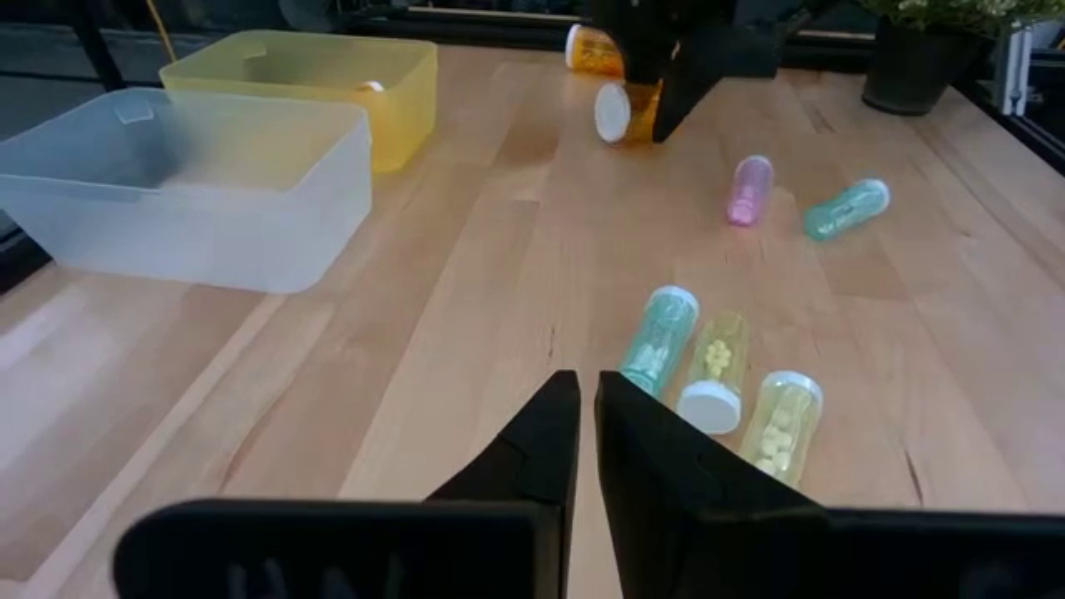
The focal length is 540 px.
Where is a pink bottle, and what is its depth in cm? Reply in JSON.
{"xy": [752, 183], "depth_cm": 39.1}
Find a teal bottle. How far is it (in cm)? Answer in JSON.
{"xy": [862, 200], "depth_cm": 37.3}
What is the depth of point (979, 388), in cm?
27.6
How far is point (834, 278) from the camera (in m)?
0.346
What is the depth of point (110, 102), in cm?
36.7
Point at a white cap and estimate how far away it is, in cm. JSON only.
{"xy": [708, 405], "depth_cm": 24.0}
